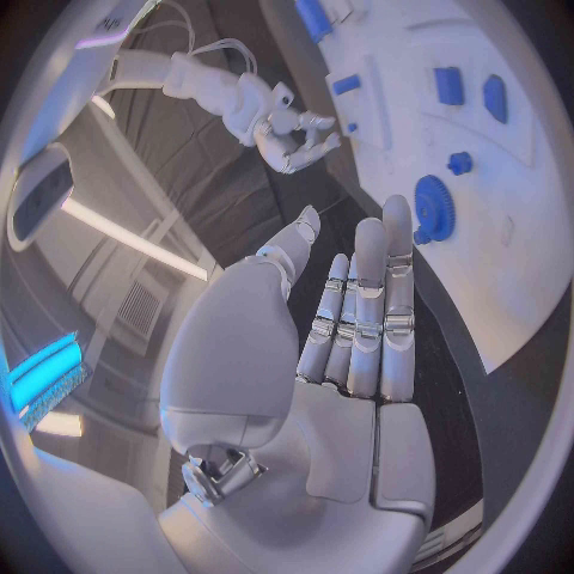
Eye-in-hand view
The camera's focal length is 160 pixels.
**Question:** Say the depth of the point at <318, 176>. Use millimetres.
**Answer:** Somewhere near 1058 mm.

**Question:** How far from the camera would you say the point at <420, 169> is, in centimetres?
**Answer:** The depth is 13.4 cm.

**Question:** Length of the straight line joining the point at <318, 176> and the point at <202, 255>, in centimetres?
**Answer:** Just about 242.2 cm.

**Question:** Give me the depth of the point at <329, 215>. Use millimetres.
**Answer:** Its depth is about 1214 mm.

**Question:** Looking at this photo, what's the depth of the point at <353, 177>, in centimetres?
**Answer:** 36.0 cm, roughly.

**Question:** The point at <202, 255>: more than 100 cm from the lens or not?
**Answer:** yes

